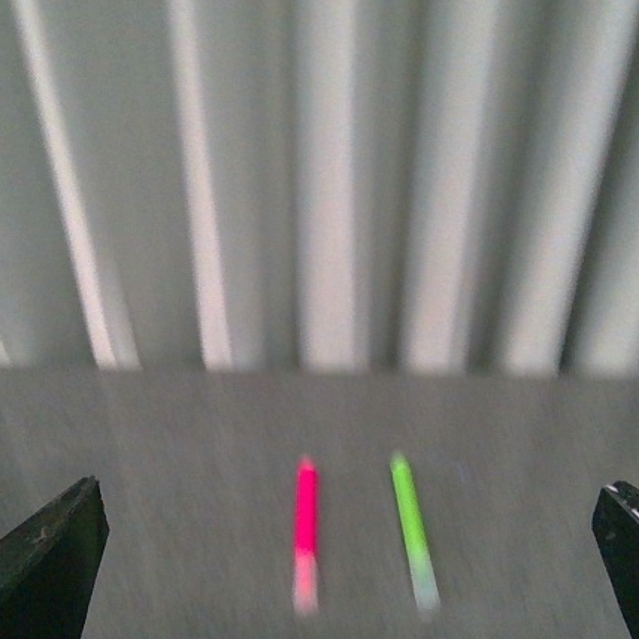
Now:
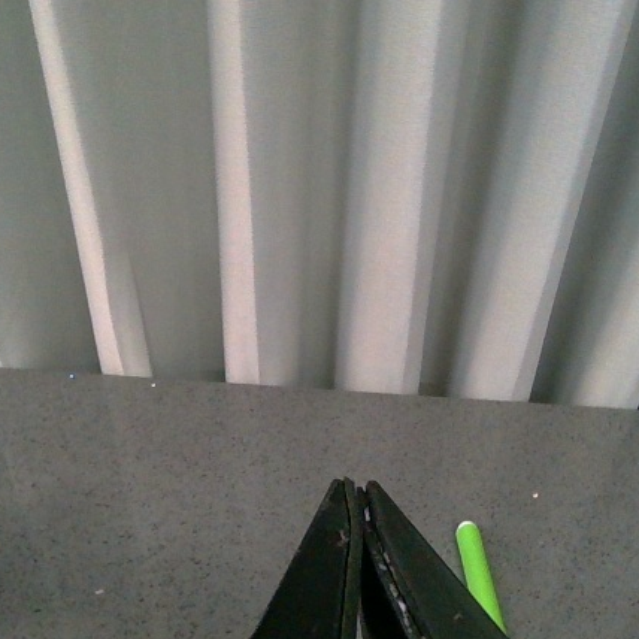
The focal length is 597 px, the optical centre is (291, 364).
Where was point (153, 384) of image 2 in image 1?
[140, 370]
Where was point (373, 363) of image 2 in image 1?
[328, 342]
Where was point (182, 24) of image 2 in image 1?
[151, 66]
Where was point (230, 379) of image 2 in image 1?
[207, 361]
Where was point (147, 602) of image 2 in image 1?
[140, 531]
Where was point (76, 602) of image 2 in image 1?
hidden
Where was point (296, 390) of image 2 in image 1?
[263, 369]
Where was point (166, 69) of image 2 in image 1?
[139, 102]
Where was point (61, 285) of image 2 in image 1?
[58, 288]
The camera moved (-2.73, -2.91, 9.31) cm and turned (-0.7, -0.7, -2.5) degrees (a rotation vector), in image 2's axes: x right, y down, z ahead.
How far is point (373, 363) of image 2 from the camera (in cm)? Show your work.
In image 1: (328, 342)
Lens distortion: small
Without the rotation = (328, 342) rotated by (0.7, 0.7, 2.5) degrees = (336, 336)
Parallax in x = 336 − 373 = -37 px
Pixels from centre = 336 − 291 = 45 px
Depth = (focal length × move right − pixels from centre × move ahead) / parallax = (597 × (-2.73) − 45 × 9.31) / (-37) = (-1629.81 − 418.95) / (-37) = -2048.76 / (-37) = 55.4 cm
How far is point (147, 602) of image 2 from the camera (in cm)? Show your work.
In image 1: (140, 531)
Lens distortion: small
Without the rotation = (140, 531) rotated by (0.7, 0.7, 2.5) degrees = (141, 516)
Parallax in y = 516 − 602 = -86 px
Pixels from centre = 516 − 364 = 152 px
Depth = (focal length × move down − pixels from centre × move ahead) / parallax = (597 × (-2.91) − 152 × 9.31) / (-86) = (-1737.27 − 1415.12) / (-86) = -3152.39 / (-86) = 36.7 cm
